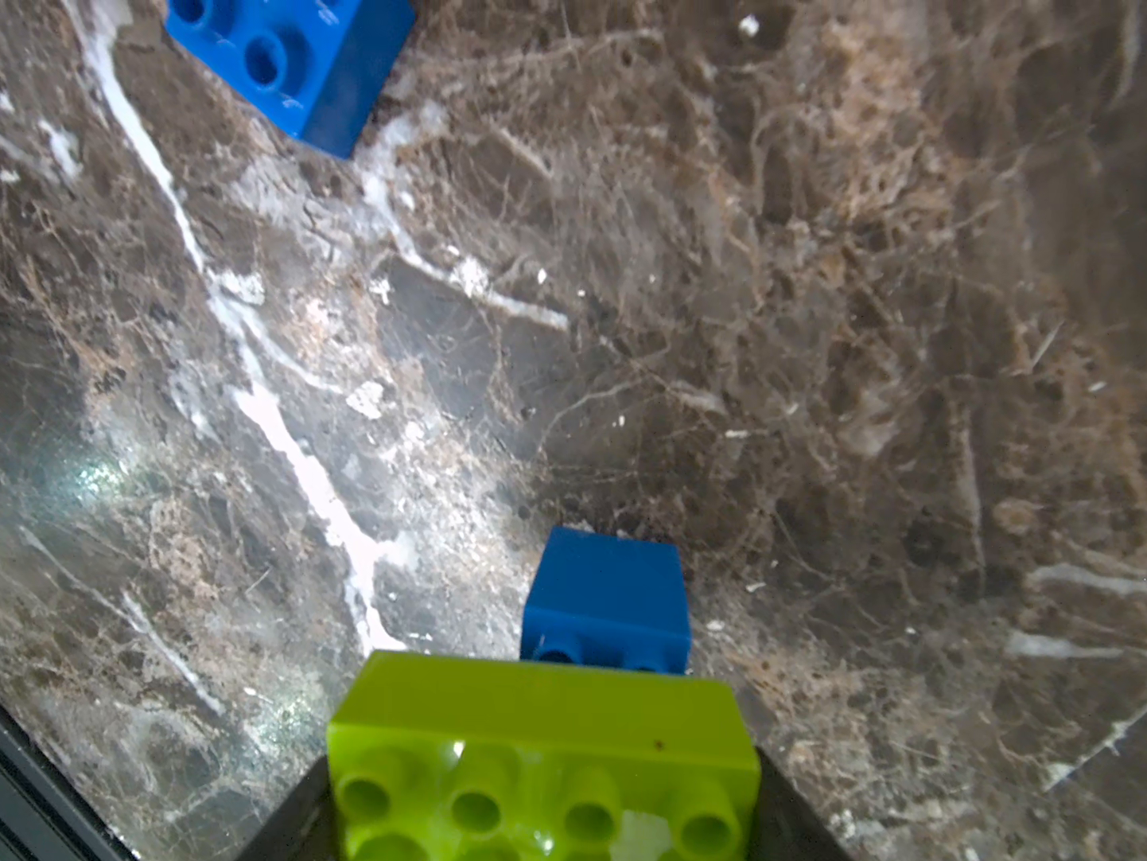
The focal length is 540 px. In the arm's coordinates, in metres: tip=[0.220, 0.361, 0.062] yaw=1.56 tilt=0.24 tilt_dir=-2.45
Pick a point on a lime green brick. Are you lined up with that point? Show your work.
Lime green brick: at (543, 790)
Where the gripper would land: (542, 780)
Gap right in the picture ≈ 0.003 m
Gap up in the picture ≈ 0.016 m
Picture right, in the arm's axes = (cos(yaw), sin(yaw)) = (cos(1.56), sin(1.56)) = (0.011, 1.000)
Picture up, in the arm's axes = (-sin(yaw), cos(yaw)) = (-1.000, 0.011)
Move = gap right × picture right + gap up × picture up = 0.003 × (0.011, 1.000) + 0.016 × (-1.000, 0.011) = (-0.016, 0.003) m
New position = tip + move = (0.220, 0.361) + (-0.016, 0.003) = (0.204, 0.364) m
Distance to move = √((-0.016)² + 0.003²) = 0.016 m
Lined up (within 0.02 m)? 0.016 < 0.02, so yes
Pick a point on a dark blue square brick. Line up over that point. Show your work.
Dark blue square brick: at (607, 605)
Where the gripper would land: (542, 780)
Gap right in the picture ≈ 0.010 m
Gap up in the picture ≈ 0.024 m
Picture right, in the arm's axes = (cos(yaw), sin(yaw)) = (cos(1.56), sin(1.56)) = (0.011, 1.000)
Picture up, in the arm's axes = (-sin(yaw), cos(yaw)) = (-1.000, 0.011)
Move = gap right × picture right + gap up × picture up = 0.010 × (0.011, 1.000) + 0.024 × (-1.000, 0.011) = (-0.024, 0.010) m
New position = tip + move = (0.220, 0.361) + (-0.024, 0.010) = (0.196, 0.371) m
Distance to move = √((-0.024)² + 0.010²) = 0.026 m
Lined up to begin with (within 0.02 m)? 0.026 ≥ 0.02, so no
